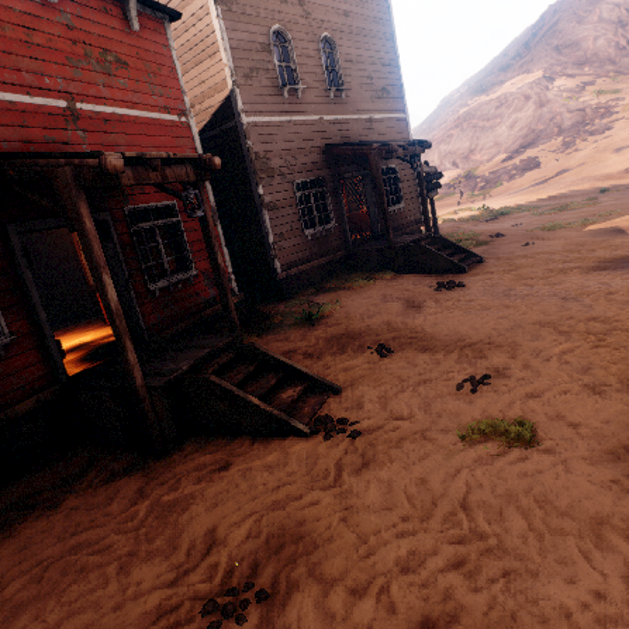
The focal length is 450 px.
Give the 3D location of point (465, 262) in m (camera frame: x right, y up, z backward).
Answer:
(4.27, 1.49, -12.74)

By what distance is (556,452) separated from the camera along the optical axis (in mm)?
4178

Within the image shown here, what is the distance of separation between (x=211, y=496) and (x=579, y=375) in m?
4.48

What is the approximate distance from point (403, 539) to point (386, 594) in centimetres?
47

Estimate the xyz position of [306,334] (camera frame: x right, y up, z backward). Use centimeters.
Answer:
(-16, -38, -883)

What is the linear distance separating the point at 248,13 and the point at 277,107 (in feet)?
7.55

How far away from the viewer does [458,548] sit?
3.33 meters

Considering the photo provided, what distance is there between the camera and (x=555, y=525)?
3369mm

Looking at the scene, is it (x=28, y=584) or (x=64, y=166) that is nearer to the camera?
(x=28, y=584)

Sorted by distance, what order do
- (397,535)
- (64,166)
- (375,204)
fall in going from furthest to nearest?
(375,204)
(64,166)
(397,535)

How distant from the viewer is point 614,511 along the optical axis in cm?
339

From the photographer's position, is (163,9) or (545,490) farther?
(163,9)

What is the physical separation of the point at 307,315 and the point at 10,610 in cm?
611

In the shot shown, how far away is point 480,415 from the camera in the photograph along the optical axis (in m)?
5.07

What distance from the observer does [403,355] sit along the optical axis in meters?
7.31

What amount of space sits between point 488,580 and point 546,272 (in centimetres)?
900

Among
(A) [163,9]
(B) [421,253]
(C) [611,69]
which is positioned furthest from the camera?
(C) [611,69]

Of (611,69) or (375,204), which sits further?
(611,69)

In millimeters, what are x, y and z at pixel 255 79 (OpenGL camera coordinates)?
(-1521, 6084, -11550)

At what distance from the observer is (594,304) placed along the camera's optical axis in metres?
7.75

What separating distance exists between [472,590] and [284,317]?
785 centimetres

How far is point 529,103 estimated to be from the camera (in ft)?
159

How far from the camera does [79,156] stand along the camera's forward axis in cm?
500
